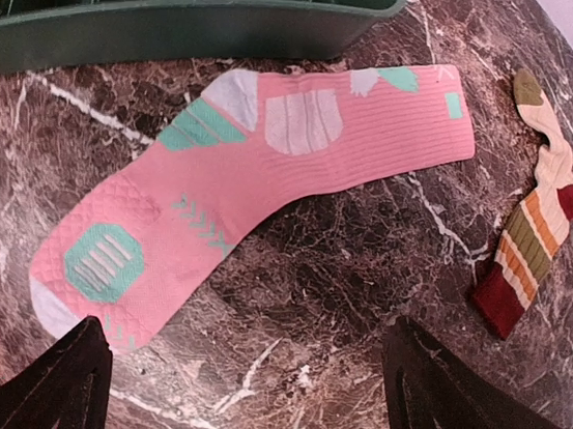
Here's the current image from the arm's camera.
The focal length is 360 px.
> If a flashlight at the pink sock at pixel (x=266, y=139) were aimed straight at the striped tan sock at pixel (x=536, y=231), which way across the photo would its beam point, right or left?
Right
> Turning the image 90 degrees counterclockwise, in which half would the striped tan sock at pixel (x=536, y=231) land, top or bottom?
Top
